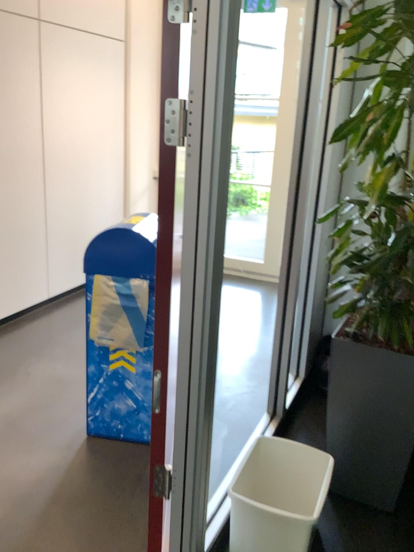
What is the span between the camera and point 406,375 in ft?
6.59

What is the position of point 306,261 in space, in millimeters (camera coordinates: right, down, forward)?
(479, -71, 2526)

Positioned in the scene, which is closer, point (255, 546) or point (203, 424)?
point (203, 424)

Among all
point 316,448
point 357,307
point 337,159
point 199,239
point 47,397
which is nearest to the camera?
point 199,239

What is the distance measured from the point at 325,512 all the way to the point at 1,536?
130 centimetres

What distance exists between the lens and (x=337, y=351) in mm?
2122

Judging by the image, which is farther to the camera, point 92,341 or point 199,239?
point 92,341

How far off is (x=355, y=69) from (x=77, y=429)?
2.10 meters

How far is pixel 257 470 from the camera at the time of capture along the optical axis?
7.16ft

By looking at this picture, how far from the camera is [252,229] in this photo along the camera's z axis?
256 centimetres

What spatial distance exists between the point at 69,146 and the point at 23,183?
58 cm

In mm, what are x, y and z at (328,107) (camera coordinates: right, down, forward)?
(631, -875, 2712)

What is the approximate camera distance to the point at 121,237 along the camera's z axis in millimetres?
2365

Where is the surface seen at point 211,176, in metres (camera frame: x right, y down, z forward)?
(0.01, -0.26, 1.36)

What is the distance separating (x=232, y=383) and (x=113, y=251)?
117 centimetres

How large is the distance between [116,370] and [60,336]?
4.39ft

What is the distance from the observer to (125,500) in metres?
2.22

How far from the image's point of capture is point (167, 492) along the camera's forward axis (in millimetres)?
1742

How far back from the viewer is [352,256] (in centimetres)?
205

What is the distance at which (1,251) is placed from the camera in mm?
3671

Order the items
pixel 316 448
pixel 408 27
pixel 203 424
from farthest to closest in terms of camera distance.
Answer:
1. pixel 316 448
2. pixel 408 27
3. pixel 203 424

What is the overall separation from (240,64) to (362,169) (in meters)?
2.09

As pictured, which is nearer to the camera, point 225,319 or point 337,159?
point 337,159
